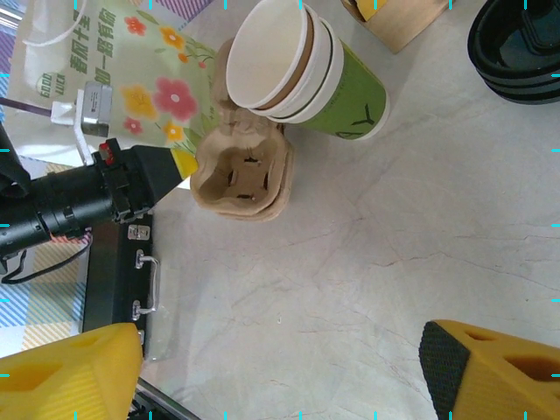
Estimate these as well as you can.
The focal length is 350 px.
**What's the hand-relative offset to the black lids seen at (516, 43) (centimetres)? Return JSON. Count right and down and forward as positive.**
{"right_cm": 16.6, "down_cm": -7.3, "forward_cm": 19.9}

